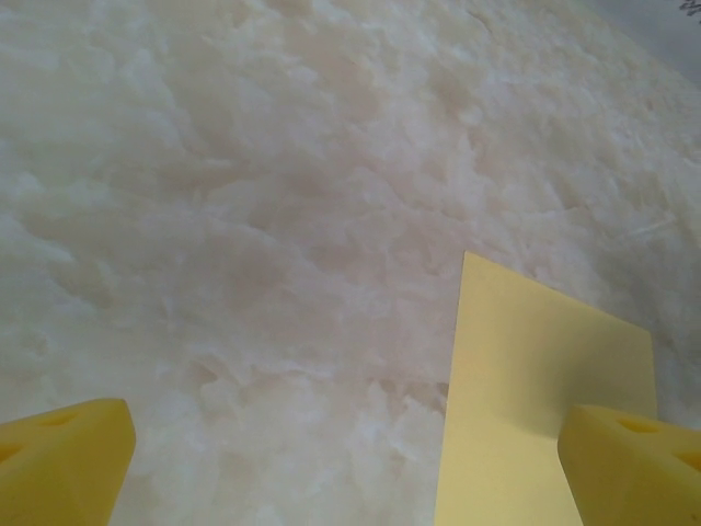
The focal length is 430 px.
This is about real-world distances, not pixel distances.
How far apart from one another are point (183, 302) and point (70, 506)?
0.130 m

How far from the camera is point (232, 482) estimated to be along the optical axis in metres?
0.187

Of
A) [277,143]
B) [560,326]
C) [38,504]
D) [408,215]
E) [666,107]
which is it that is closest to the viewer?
[38,504]

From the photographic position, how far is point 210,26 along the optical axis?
9.77 inches

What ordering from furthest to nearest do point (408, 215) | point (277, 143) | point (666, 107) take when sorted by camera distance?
point (666, 107), point (408, 215), point (277, 143)

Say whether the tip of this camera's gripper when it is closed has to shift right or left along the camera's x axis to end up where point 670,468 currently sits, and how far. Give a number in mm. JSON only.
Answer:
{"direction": "right", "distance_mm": 49}

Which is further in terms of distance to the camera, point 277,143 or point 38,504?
point 277,143

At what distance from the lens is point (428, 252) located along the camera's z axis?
0.884 feet

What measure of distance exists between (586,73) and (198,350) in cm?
43.4

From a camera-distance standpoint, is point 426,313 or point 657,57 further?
point 657,57

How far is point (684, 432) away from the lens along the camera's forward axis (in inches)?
3.00

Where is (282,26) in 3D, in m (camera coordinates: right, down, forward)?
(-0.039, -0.152, 0.270)

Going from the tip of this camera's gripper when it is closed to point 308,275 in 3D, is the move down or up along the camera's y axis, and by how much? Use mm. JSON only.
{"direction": "up", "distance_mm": 30}

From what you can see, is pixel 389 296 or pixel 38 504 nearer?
pixel 38 504

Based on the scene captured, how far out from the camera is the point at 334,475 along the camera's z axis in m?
0.207

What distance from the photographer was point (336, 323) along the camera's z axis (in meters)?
0.230

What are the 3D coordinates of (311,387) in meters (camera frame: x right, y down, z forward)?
(-0.016, 0.060, 0.214)

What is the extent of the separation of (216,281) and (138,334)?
4.2 cm

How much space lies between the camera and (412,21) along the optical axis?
324 mm

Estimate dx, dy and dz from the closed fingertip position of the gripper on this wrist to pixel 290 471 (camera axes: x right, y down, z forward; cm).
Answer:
(-2.5, 6.1, 10.5)

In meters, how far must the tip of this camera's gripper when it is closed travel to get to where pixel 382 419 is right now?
0.141

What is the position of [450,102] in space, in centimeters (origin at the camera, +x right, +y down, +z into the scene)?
(7.9, -12.1, 31.7)

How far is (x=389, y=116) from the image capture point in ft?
0.943

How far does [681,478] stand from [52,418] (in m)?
0.107

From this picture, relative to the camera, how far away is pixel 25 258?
0.178m

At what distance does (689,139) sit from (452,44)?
0.324m

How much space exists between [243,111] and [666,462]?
9.32 inches
